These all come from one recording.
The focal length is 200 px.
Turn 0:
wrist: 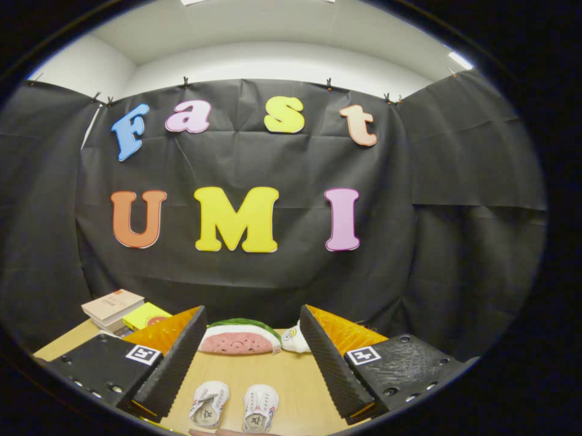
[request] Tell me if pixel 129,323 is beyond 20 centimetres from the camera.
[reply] yep
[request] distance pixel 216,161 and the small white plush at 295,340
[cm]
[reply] It comes to 85.2 centimetres.
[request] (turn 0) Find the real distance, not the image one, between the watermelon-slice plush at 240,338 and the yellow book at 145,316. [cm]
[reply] I get 37.5 centimetres.
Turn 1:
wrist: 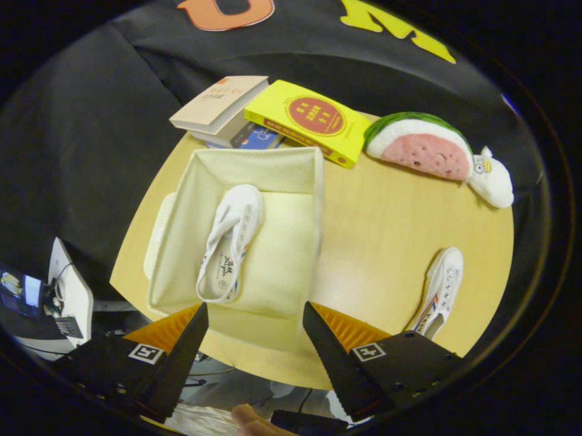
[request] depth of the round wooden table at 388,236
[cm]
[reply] Roughly 34.9 centimetres.
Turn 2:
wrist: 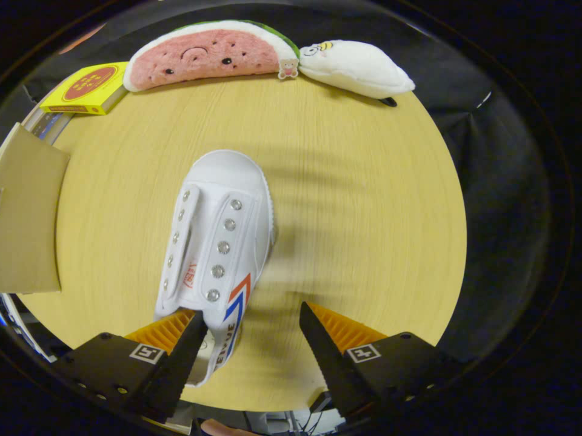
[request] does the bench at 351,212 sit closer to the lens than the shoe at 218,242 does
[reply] nope
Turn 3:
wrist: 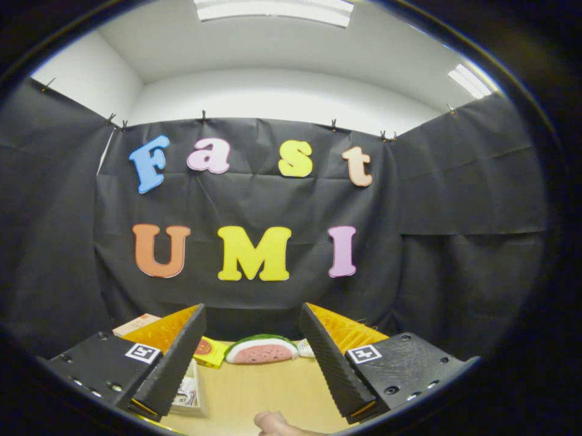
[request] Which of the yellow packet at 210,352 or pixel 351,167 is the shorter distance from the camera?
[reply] It looks like the yellow packet at 210,352 is nearer.
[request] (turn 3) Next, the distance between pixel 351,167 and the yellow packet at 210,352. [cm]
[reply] About 132.9 centimetres.
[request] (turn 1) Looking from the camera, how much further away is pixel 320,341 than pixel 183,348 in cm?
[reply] Just about 3.1 centimetres.
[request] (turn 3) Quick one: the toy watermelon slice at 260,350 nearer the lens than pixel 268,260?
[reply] yep
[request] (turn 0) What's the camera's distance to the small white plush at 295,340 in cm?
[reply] I'd say 51.1 centimetres.
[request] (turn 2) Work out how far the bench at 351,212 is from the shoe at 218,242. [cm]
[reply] I get 13.9 centimetres.
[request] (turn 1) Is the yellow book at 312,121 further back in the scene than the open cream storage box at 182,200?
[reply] yep
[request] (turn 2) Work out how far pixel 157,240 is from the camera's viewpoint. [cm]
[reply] Pixel 157,240 sits about 15.7 centimetres away.
